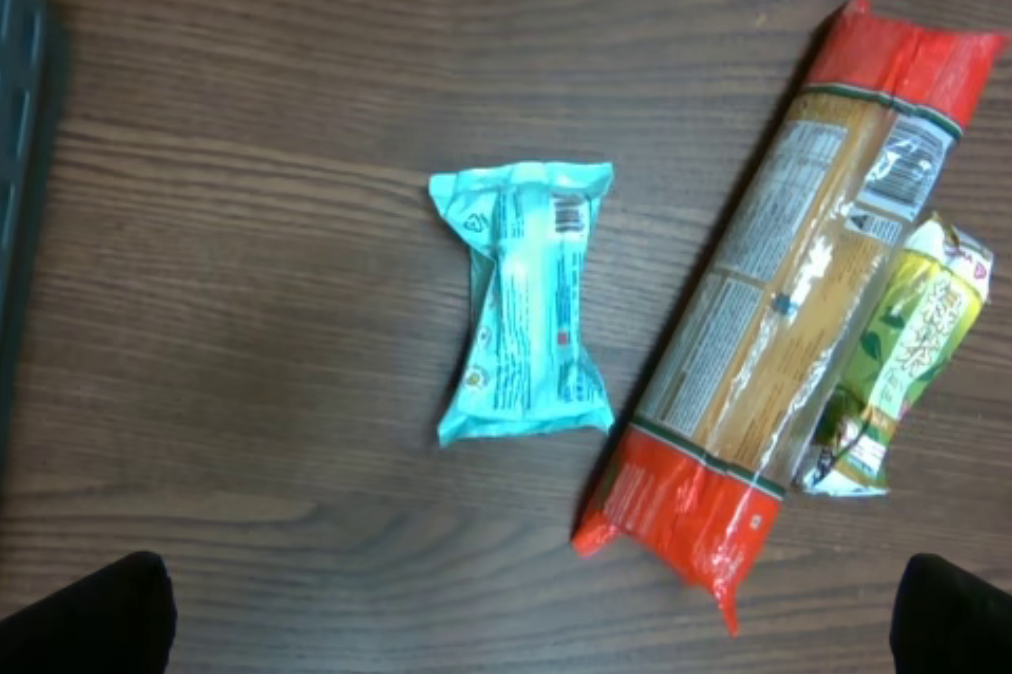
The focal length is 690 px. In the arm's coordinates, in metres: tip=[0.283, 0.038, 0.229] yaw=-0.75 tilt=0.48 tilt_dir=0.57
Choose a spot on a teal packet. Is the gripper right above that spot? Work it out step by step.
Teal packet: pixel (522, 208)
Where the gripper would land: (457, 428)
Error right in the picture ≈ 0.027 m
Error up in the picture ≈ 0.097 m
Picture right, in the arm's axes = (cos(yaw), sin(yaw)) = (cos(-0.75), sin(-0.75)) = (0.732, -0.682)
Picture up, in the arm's axes = (-sin(yaw), cos(yaw)) = (0.682, 0.732)
Move = error right * picture right + error up * picture up = 0.027 * (0.732, -0.682) + 0.097 * (0.682, 0.732) = (0.086, 0.053) m
New position = tip + move = (0.283, 0.038) + (0.086, 0.053) = (0.369, 0.091) m
Distance to move = sqrt(0.086^2 + 0.053^2) = 0.101 m
Lined up (within 0.02 m)? 0.101 >= 0.02, so no
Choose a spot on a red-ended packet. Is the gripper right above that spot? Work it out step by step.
Red-ended packet: pixel (715, 440)
Where the gripper would land: (457, 428)
Error right in the picture ≈ 0.111 m
Error up in the picture ≈ -0.003 m
Picture right, in the arm's axes = (cos(yaw), sin(yaw)) = (cos(-0.75), sin(-0.75)) = (0.732, -0.682)
Picture up, in the arm's axes = (-sin(yaw), cos(yaw)) = (0.682, 0.732)
Move = error right * picture right + error up * picture up = 0.111 * (0.732, -0.682) + (-0.003) * (0.682, 0.732) = (0.079, -0.078) m
New position = tip + move = (0.283, 0.038) + (0.079, -0.078) = (0.362, -0.040) m
Distance to move = sqrt(0.079^2 + (-0.078)^2) = 0.111 m
Lined up (within 0.02 m)? 0.111 >= 0.02, so no
